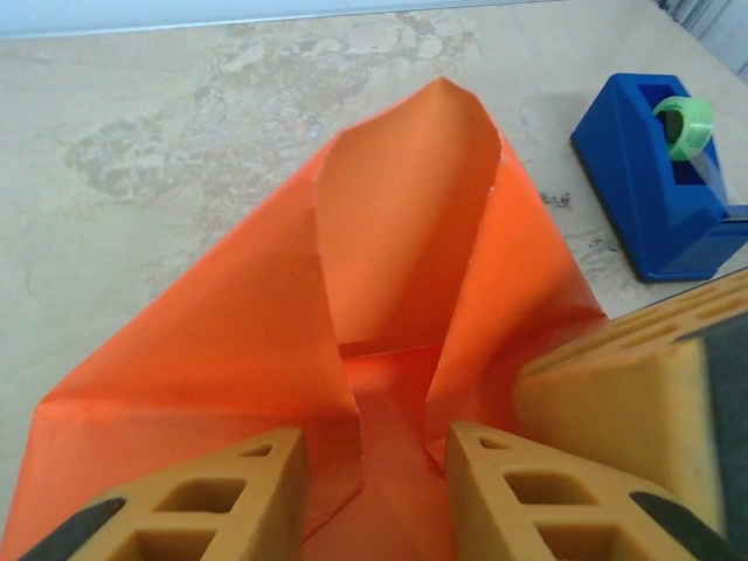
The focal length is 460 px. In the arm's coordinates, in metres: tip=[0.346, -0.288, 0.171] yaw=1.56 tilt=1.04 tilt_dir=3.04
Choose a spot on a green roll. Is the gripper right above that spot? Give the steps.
Green roll: at (683, 124)
Where the gripper would land: (368, 450)
Error right in the picture ≈ 0.228 m
Error up in the picture ≈ 0.239 m
Picture right, in the arm's axes = (cos(yaw), sin(yaw)) = (cos(1.56), sin(1.56)) = (0.011, 1.000)
Picture up, in the arm's axes = (-sin(yaw), cos(yaw)) = (-1.000, 0.011)
Move = error right · picture right + error up · picture up = 0.228 · (0.011, 1.000) + 0.239 · (-1.000, 0.011) = (-0.236, 0.231) m
Target = tip + move = (0.346, -0.288) + (-0.236, 0.231) = (0.110, -0.057) m
Distance to move = √((-0.236)² + 0.231²) = 0.330 m
Lined up (within 0.02 m)? 0.330 ≥ 0.02, so no
